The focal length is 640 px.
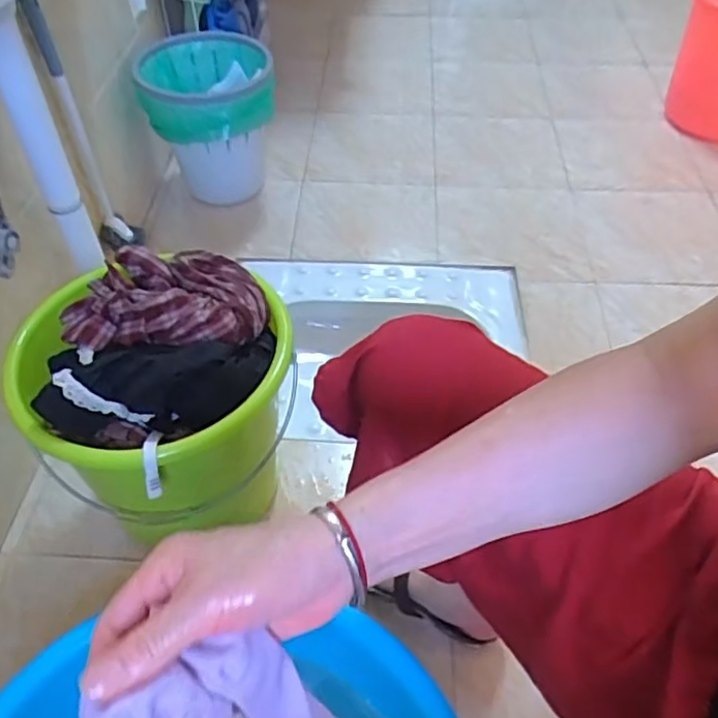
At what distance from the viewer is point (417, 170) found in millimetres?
1419

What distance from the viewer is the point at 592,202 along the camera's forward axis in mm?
1390

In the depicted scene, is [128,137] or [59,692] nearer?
[59,692]

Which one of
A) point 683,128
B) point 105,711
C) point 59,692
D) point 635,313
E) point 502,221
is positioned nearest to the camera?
point 105,711

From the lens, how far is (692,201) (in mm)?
1396

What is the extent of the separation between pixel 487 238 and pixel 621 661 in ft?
3.144

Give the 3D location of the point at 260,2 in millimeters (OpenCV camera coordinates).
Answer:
(-251, -907, 1621)

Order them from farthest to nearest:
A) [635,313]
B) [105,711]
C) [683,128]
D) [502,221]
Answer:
[683,128]
[502,221]
[635,313]
[105,711]

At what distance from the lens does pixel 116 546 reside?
34.43 inches

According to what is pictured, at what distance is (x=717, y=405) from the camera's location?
32.4cm

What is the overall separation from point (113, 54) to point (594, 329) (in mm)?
954

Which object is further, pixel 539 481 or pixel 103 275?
pixel 103 275

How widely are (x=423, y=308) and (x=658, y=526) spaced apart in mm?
823

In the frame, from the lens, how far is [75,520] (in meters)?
0.888

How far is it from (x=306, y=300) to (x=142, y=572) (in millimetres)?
934

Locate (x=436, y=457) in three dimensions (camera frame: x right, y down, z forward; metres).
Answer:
(0.041, 0.053, 0.340)

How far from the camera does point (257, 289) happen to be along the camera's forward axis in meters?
0.745

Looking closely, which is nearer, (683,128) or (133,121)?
(133,121)

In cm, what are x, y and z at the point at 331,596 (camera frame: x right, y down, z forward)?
(-1.3, 11.5, 31.0)

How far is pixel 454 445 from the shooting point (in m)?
0.345

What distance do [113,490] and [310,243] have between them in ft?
2.254

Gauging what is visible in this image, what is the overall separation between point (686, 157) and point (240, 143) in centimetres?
102.0

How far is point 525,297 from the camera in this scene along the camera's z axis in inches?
46.99
